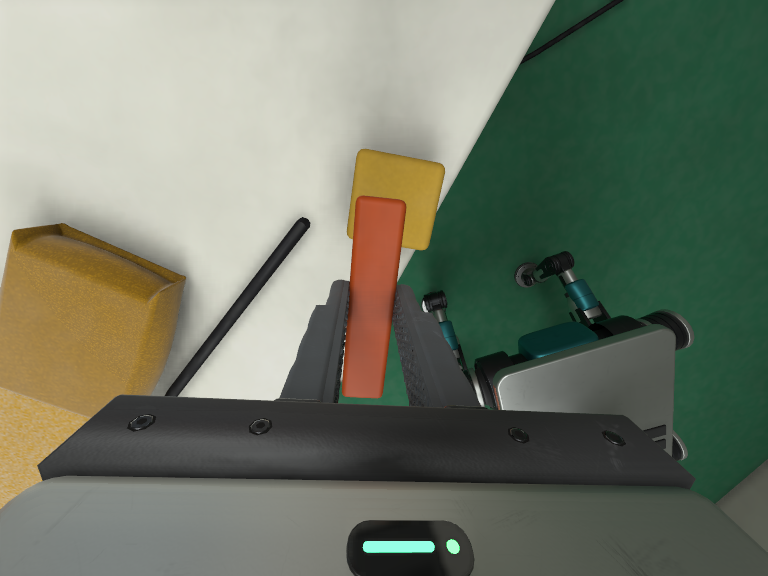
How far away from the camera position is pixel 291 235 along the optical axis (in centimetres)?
36.3

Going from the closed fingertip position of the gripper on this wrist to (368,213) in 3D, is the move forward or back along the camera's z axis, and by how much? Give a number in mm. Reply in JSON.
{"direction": "back", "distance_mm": 31}

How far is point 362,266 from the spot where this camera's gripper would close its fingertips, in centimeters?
2.9

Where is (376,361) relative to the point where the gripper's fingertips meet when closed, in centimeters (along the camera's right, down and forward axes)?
(0.4, 4.3, 0.3)

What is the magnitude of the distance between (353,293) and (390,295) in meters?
0.023

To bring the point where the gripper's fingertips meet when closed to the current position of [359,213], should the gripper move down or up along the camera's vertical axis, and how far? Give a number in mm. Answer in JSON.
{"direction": "up", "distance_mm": 50}

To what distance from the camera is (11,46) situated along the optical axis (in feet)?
0.973

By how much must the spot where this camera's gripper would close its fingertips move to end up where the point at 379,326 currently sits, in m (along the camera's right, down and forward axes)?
(0.006, 0.018, -0.006)

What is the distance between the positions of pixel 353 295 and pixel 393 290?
0.025 m

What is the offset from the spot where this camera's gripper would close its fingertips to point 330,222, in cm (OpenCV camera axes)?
(-5.6, -8.6, 16.3)

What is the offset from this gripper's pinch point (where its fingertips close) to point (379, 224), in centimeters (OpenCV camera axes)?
(0.6, -4.4, -2.8)

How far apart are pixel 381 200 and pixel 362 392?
132 mm

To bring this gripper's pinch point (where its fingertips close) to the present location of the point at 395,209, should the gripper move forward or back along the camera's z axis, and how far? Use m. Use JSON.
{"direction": "back", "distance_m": 0.030}

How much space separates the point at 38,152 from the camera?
328 millimetres

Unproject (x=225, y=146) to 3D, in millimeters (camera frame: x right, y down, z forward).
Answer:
(-173, -155, 337)

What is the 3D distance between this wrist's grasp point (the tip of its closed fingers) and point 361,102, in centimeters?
24.0

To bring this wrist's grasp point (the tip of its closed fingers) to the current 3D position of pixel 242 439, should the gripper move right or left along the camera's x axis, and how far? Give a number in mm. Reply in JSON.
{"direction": "left", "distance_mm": 20}

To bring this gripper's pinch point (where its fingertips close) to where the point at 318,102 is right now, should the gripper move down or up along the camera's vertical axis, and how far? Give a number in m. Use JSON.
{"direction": "up", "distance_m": 0.205}

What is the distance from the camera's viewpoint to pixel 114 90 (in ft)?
1.028

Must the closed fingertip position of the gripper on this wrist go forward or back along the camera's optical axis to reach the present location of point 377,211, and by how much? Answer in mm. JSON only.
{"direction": "back", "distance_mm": 31}
